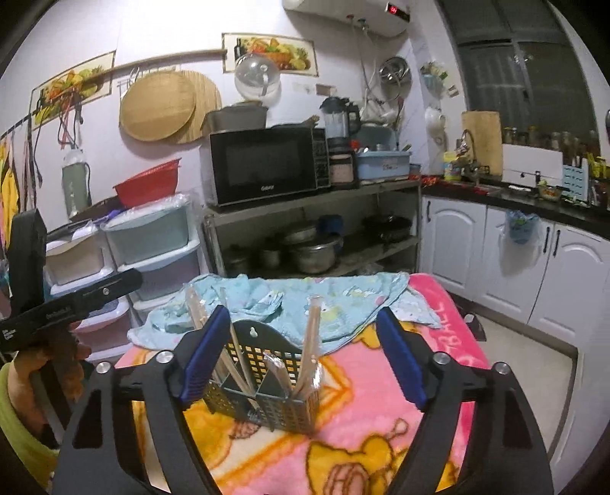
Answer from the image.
Which object, the dark perforated utensil caddy at x=263, y=403 or the microwave at x=266, y=163, has more distance to the camera? -> the microwave
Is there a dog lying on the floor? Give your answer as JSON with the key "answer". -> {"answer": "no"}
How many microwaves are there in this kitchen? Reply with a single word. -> One
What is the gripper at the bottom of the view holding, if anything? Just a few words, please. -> Nothing, its jaws are open
